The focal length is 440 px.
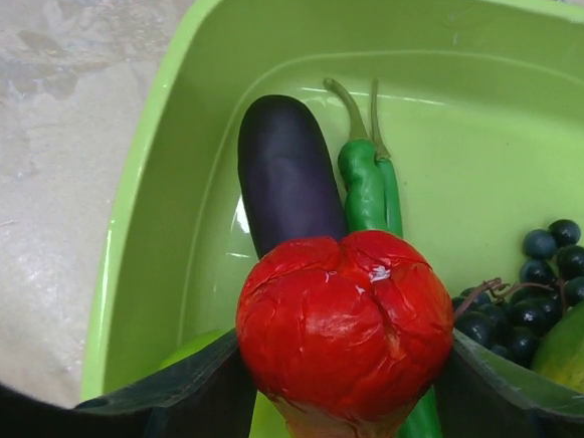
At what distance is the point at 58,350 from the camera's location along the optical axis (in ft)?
0.831

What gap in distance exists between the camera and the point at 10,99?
0.902 feet

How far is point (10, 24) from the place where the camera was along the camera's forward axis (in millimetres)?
282

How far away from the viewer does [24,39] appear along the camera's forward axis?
28.0 centimetres

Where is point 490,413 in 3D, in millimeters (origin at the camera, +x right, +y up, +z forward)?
(38, -37, 78)

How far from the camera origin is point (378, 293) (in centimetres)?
9.9

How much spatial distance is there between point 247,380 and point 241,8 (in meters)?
0.166

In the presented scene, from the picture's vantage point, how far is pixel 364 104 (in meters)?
0.268

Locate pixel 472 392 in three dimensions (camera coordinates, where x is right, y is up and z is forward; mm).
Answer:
(39, -37, 89)

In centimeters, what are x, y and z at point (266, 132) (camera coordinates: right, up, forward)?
(-1.2, 4.4, 22.5)

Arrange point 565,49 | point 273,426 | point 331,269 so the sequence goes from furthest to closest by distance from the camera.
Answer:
point 565,49 → point 273,426 → point 331,269

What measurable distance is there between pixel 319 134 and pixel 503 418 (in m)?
0.175

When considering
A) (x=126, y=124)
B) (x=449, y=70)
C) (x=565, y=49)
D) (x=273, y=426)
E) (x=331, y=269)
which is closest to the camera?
(x=331, y=269)

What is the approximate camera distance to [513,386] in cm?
7.8

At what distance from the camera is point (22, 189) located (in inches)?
10.51

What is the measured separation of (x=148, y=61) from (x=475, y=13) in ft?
0.629

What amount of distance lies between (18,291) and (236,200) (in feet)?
0.417

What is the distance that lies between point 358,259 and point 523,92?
0.683 feet

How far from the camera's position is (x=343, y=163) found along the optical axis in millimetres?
241

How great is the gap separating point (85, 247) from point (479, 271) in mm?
229

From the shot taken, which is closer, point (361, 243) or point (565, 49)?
point (361, 243)

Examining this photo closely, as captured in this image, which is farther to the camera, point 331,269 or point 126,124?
point 126,124

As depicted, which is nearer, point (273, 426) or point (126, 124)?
point (273, 426)
